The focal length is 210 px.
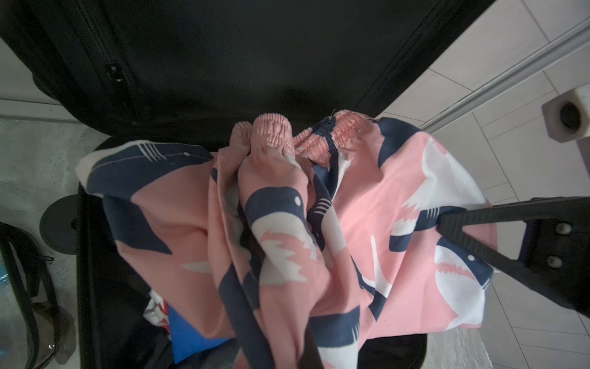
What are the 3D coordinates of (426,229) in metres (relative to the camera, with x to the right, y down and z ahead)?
(0.130, 0.031, 0.191)

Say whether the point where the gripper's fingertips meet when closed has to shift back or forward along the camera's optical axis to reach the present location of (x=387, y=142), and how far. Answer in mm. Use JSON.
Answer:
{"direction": "forward", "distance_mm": 73}

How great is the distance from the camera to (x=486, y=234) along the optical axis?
0.605 feet

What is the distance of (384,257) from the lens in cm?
17.1

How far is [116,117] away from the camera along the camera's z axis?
20.8 centimetres

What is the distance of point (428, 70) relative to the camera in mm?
438

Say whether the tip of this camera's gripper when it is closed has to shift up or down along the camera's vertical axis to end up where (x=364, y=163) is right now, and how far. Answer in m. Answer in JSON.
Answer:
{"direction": "up", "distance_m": 0.074}

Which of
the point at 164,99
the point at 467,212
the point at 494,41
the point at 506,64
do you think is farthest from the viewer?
the point at 506,64

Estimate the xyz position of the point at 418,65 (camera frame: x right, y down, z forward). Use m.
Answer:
(0.161, -0.146, 0.249)

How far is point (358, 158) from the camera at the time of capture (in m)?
0.17

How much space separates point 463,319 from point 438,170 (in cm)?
13.3

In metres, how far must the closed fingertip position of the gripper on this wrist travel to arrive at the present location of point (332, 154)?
0.11

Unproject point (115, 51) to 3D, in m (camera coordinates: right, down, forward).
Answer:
(-0.138, -0.108, 0.166)

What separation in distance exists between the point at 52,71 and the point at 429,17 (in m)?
0.34

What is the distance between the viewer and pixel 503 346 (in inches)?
20.82

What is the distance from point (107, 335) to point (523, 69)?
0.82 meters

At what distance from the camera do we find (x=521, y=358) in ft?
1.65

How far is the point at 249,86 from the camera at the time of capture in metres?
0.24

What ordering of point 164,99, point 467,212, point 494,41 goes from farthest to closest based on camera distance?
point 494,41
point 164,99
point 467,212

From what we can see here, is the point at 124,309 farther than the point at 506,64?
No

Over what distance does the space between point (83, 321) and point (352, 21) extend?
0.32 metres

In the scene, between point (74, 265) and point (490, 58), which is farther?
point (490, 58)

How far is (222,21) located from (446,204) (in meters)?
0.25

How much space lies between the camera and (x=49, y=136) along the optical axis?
0.25 m

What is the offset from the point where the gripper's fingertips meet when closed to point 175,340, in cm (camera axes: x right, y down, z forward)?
(-10.6, 8.0, 10.3)

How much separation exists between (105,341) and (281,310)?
16.0cm

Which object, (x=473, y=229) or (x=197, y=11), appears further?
(x=473, y=229)
